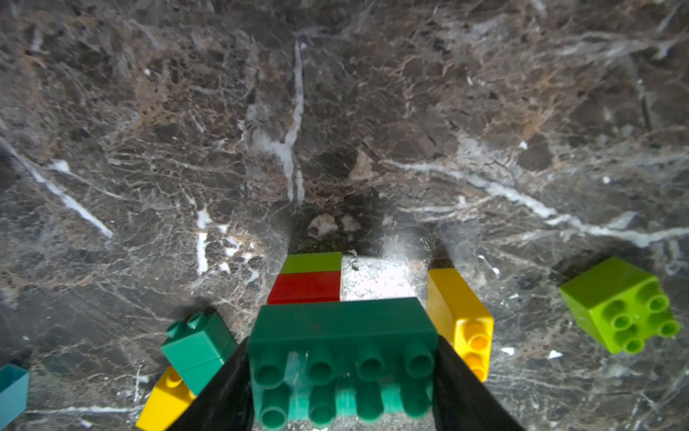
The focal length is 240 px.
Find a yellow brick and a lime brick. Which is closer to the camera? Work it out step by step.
Yellow brick: pixel (460, 316), depth ~ 10.3 cm
Lime brick: pixel (331, 261), depth ~ 12.4 cm
Comparison: 10.3 < 12.4
Closer: yellow brick
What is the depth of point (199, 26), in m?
0.11
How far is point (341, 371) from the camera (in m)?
0.08
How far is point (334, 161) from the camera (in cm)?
12.4
